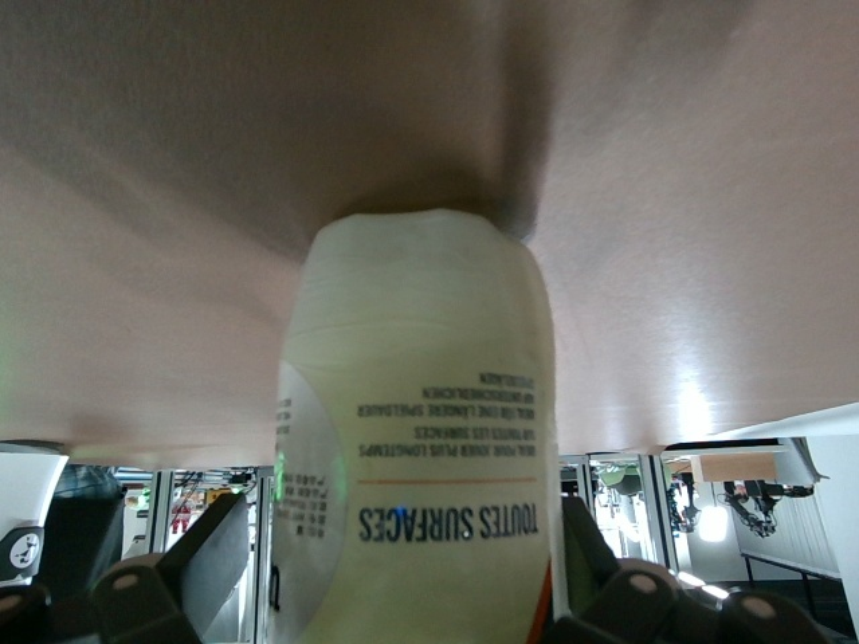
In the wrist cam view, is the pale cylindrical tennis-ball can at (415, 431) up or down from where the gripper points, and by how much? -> I'd say 4.5 cm up.
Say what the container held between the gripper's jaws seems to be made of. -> It seems to be made of pale, slightly translucent plastic.
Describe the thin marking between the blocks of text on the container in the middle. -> A thin orange horizontal line
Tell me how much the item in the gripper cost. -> I can't tell what it cost from this photo.
